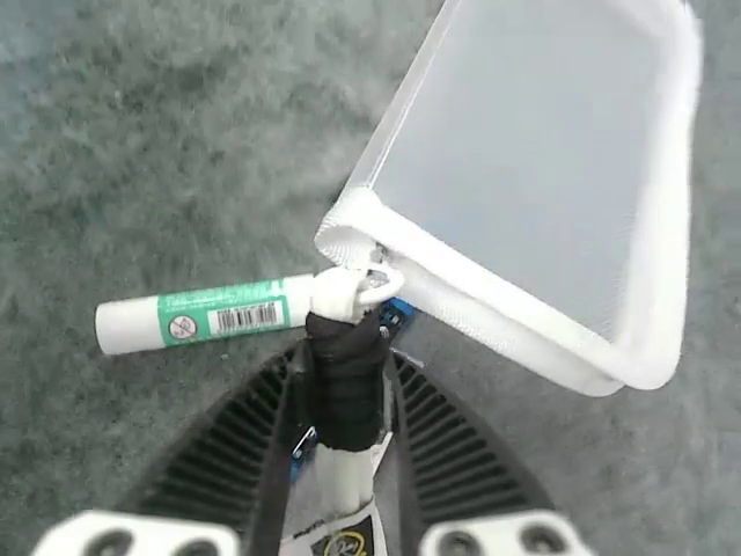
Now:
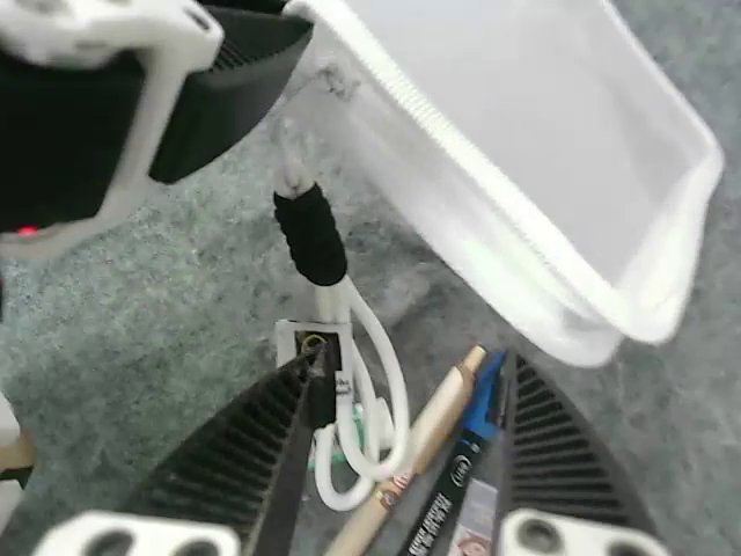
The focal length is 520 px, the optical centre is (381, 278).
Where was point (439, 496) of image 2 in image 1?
hidden
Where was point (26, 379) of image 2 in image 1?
out of view
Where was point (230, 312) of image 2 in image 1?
[157, 166]
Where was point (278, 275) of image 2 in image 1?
[210, 132]
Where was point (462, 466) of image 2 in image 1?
hidden
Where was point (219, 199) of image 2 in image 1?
[148, 41]
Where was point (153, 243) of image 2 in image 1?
[72, 82]
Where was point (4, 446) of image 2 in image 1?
out of view
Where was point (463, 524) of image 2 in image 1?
hidden
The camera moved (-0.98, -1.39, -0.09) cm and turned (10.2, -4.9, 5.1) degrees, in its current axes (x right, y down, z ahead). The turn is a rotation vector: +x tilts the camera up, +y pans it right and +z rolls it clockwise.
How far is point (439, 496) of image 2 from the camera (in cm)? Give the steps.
In image 1: hidden, so can't triangulate
Depth by eye ~ 20.7 cm
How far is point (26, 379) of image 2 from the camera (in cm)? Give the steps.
In image 1: out of view, so can't triangulate
Depth by eye ~ 21.3 cm
